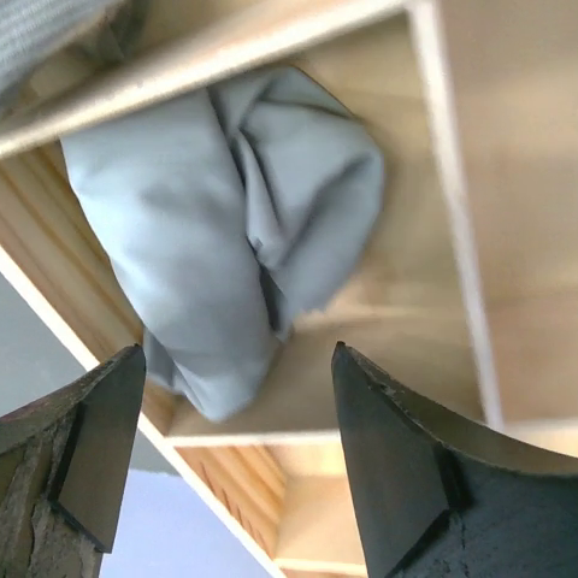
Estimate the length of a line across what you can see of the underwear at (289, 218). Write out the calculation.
Real span ≈ 8.0 cm
Endpoints: (122, 286), (384, 180)
Span in the image = √((384 - 122)² + (286 - 180)²) = 283 px
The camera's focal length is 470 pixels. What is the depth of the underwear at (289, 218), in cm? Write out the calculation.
Depth = focal length × real span / span in the image = 470 × 8.0 / 283 = 13.3 cm
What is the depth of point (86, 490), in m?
0.10
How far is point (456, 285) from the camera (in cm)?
15.3
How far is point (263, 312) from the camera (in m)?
0.16
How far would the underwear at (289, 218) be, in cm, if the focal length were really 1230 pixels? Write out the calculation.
Depth = focal length × real span / span in the image = 1230 × 8.0 / 283 = 34.8 cm
